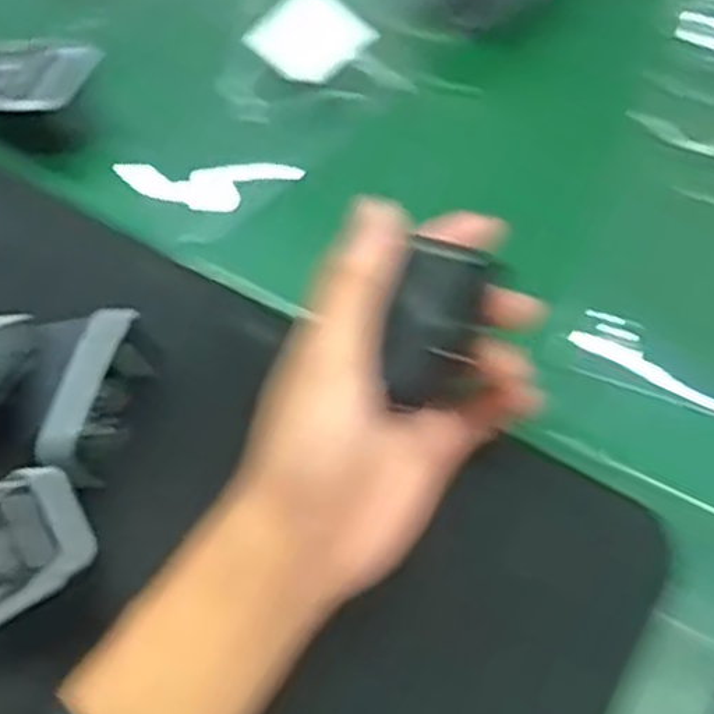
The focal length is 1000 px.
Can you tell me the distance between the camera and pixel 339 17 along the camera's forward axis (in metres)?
0.515

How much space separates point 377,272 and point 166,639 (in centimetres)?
14.8

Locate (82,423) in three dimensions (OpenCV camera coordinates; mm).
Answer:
(-109, 26, 390)

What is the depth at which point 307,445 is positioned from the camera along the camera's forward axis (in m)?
0.352

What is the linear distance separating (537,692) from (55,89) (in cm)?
34.4

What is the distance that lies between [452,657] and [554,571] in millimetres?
53

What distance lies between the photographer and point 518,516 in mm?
408

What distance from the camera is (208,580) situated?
34.7cm

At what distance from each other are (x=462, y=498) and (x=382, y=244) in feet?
0.371

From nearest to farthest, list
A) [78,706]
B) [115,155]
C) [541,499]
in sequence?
[78,706]
[541,499]
[115,155]

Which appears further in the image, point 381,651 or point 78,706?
point 381,651

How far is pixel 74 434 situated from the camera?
388mm

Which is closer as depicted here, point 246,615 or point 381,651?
point 246,615

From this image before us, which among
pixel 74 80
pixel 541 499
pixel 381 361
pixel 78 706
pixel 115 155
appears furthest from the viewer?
pixel 115 155

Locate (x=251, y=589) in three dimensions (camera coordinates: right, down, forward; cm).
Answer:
(-3.7, 8.1, 34.7)

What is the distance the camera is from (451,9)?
0.537m

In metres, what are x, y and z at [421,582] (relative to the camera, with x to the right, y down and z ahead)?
(0.025, 0.090, 0.400)

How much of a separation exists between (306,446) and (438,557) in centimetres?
8.6

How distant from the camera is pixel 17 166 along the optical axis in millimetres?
518

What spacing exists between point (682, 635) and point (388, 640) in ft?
0.375

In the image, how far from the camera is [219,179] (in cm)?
52.2

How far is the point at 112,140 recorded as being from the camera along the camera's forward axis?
546mm

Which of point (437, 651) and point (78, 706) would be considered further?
point (437, 651)
